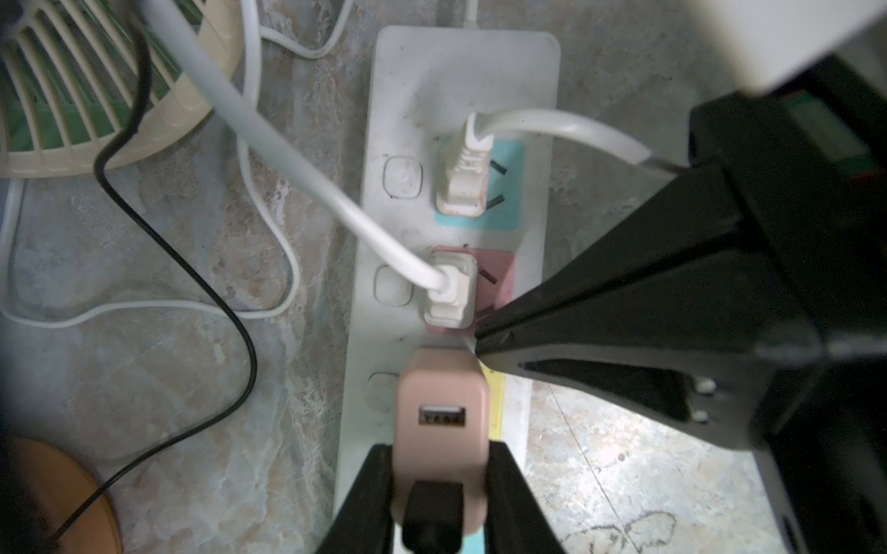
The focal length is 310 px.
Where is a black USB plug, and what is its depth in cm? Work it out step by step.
Location: (433, 517)
Endpoints: (404, 516), (462, 518)
Span in pixels = √((462 − 404)² + (518 − 516)²) = 58 px
Real span ≈ 1.3 cm
Depth = focal length × real span / span in pixels = 310 × 1.3 / 58 = 6.9 cm
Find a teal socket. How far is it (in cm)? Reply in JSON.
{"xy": [503, 210], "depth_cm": 12.3}
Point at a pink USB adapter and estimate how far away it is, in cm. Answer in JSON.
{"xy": [443, 397], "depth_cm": 8.2}
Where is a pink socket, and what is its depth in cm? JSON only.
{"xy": [499, 268], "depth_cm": 12.3}
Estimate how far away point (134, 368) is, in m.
0.16
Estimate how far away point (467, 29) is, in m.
0.12
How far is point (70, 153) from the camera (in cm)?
14.2
